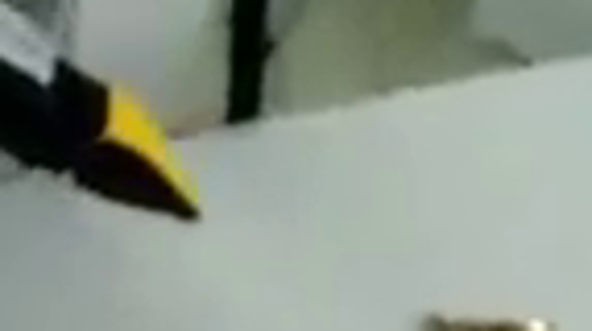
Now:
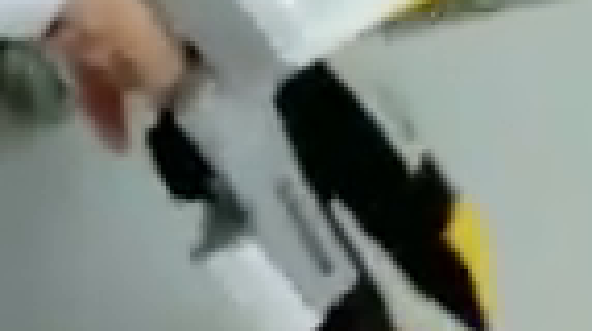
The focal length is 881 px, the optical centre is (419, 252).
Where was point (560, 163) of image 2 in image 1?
[566, 228]
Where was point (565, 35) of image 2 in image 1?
[574, 96]
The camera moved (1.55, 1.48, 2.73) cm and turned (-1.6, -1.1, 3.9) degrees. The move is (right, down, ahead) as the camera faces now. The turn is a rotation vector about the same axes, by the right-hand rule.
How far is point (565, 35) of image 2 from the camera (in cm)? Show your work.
Same point in image 1: (574, 96)
Lens distortion: too large to triangulate
Depth by eye ≈ 66.1 cm
